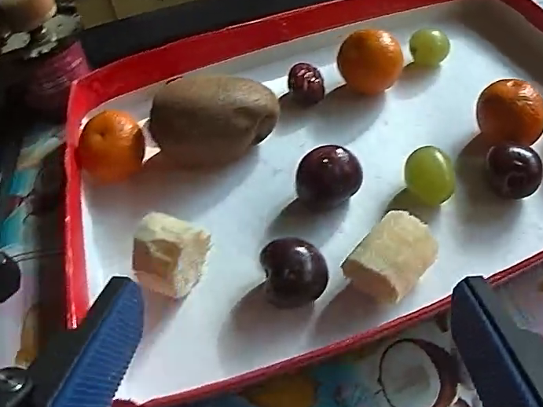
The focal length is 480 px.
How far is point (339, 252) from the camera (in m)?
0.20
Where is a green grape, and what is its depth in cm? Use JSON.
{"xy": [428, 170], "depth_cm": 20.2}
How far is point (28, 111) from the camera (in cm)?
29.1
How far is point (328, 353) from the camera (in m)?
0.14
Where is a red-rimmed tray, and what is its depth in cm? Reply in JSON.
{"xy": [214, 341], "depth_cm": 17.7}
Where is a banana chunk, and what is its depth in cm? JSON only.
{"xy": [385, 266], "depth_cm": 16.8}
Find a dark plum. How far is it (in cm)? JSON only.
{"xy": [293, 266], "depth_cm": 17.2}
